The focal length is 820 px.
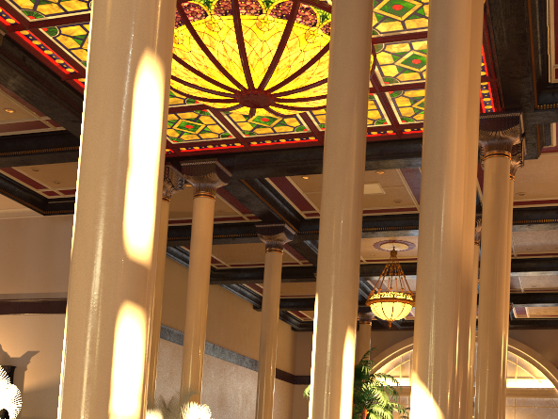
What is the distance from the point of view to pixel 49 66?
11596 millimetres

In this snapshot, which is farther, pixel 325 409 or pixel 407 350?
pixel 407 350

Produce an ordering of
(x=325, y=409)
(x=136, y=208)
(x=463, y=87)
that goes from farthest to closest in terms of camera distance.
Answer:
1. (x=463, y=87)
2. (x=325, y=409)
3. (x=136, y=208)

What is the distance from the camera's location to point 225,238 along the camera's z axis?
18.2m

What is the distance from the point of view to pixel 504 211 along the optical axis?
442 inches

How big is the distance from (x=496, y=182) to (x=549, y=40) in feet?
6.26

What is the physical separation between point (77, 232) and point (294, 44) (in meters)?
6.95

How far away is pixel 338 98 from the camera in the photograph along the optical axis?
7071mm

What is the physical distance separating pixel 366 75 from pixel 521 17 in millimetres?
2976

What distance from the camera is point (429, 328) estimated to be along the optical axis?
6213 millimetres

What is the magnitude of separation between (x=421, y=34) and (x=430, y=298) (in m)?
4.85

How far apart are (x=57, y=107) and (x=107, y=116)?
29.9ft

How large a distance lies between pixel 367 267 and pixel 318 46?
1136 centimetres

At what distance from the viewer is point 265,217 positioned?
653 inches

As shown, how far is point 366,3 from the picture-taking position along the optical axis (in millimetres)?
7332

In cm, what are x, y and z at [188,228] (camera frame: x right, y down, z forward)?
(-199, 43, 1845)

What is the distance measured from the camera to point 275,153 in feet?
45.8

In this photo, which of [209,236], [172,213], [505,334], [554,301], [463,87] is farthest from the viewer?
[554,301]

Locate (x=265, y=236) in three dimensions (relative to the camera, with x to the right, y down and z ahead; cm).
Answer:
(-27, 56, 1688)

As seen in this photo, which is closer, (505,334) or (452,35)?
(452,35)

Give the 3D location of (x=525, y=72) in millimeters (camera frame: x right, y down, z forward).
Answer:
(2966, -1614, 10445)

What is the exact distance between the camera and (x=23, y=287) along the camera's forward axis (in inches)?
701

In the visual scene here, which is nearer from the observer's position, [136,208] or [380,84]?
[136,208]
